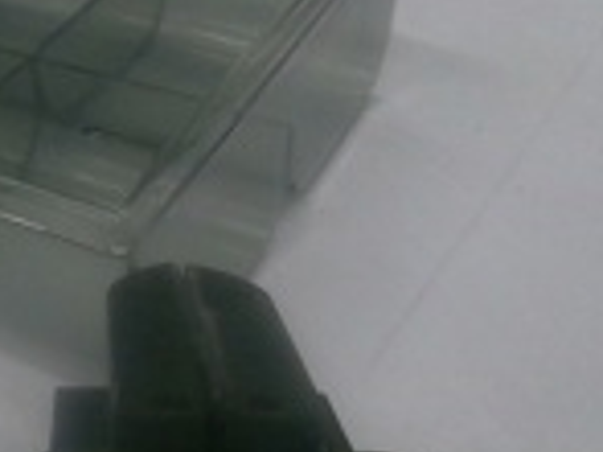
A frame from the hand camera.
Camera distance of pixel (x=383, y=375) (cm)? Tell me briefly.
Answer: 16.8 cm from the camera.
Please report the distance between the lens and pixel (x=592, y=318). Give it in cm. Tell me briefly.
Answer: Estimated at 18.3 cm.
Work out how far pixel (x=2, y=273) is from the camera's viewpoint. Give it in cm. Tell me briefly.
Answer: Close to 15.4 cm.
Give the depth of pixel (x=375, y=408) relative to the camera. Give it in cm. Tell me briefly.
Answer: 16.3 cm from the camera.
How far off is pixel (x=559, y=67) from whoever took this picture (cm)? Tell me briefly.
Answer: About 24.7 cm.
